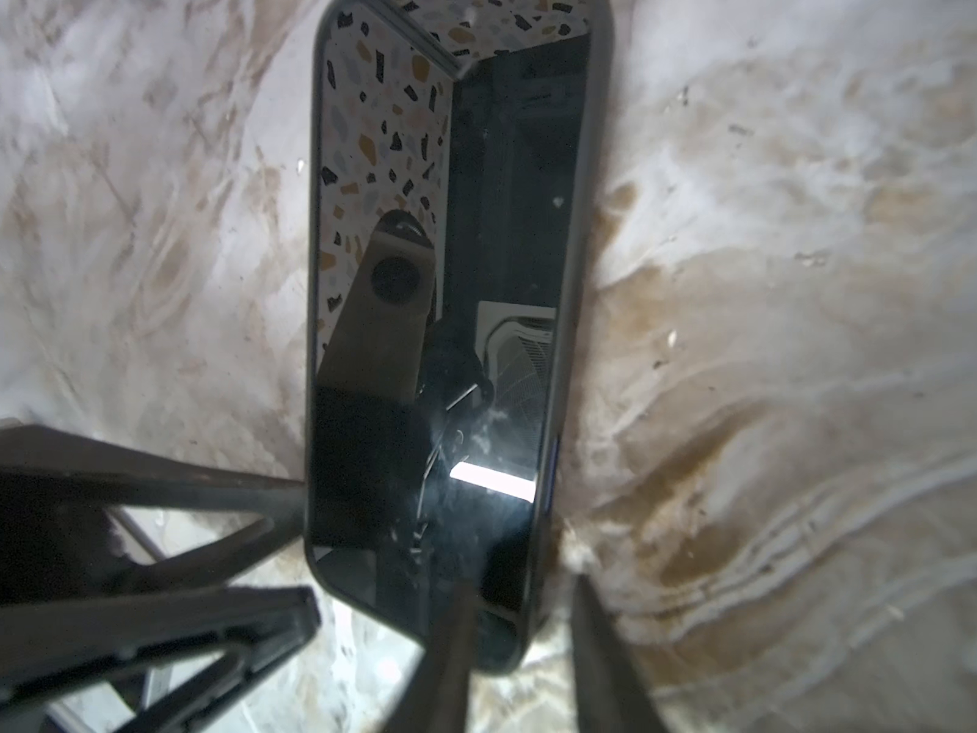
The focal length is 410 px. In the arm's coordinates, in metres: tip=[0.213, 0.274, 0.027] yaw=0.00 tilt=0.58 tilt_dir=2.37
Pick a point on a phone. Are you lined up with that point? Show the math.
Phone: pixel (460, 98)
Where the gripper would land: (531, 582)
Offset right in the image ~ -0.019 m
Offset up in the image ~ 0.111 m
Image right, in the arm's axes = (cos(yaw), sin(yaw)) = (cos(0.00), sin(0.00)) = (1.000, 0.000)
Image up, in the arm's axes = (-sin(yaw), cos(yaw)) = (0.000, 1.000)
Move = offset right * image right + offset up * image up = -0.019 * (1.000, 0.000) + 0.111 * (0.000, 1.000) = (-0.019, 0.111) m
Target = tip + move = (0.213, 0.274) + (-0.019, 0.111) = (0.194, 0.385) m
Distance to move = sqrt((-0.019)**2 + 0.111**2) = 0.113 m
Lined up (within 0.02 m)? 0.113 >= 0.02, so no
